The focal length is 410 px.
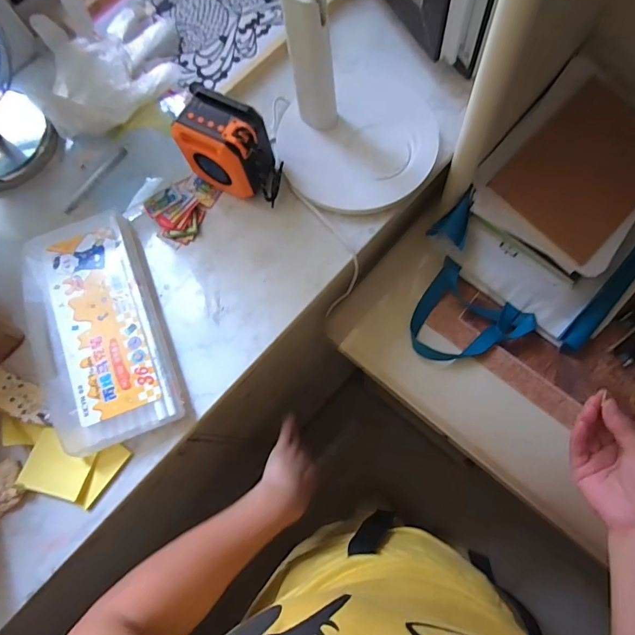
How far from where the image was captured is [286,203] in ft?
1.83

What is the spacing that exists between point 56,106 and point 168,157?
0.569 ft

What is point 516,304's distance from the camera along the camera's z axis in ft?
2.01

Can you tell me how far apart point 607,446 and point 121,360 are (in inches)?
20.38

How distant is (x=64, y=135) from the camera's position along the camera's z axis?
0.61 meters

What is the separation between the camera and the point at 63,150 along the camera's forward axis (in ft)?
2.10

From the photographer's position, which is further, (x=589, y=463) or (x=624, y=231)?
(x=624, y=231)

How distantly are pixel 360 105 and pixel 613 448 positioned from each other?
0.53 m

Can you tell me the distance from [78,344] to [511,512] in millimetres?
1303

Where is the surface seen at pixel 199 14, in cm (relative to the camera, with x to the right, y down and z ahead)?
(-17.8, -46.2, 68.3)

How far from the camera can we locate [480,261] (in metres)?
0.63

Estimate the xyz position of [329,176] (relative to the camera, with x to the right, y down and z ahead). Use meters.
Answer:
(0.018, -0.187, 0.565)

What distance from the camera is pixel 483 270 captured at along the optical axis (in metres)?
0.63

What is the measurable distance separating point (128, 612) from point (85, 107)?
627 mm

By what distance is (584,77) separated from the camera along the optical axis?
62.3cm

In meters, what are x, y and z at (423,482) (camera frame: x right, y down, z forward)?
(0.427, 0.658, 1.548)

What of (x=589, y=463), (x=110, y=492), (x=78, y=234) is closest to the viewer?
(x=589, y=463)

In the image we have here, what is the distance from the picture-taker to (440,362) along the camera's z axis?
625 millimetres

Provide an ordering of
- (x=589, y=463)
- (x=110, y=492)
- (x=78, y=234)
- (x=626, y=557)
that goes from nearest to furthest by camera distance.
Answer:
(x=626, y=557), (x=589, y=463), (x=110, y=492), (x=78, y=234)

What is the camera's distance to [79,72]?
646 millimetres

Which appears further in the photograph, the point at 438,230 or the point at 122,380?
the point at 438,230

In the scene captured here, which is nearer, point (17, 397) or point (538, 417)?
point (17, 397)

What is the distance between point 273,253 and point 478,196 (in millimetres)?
322
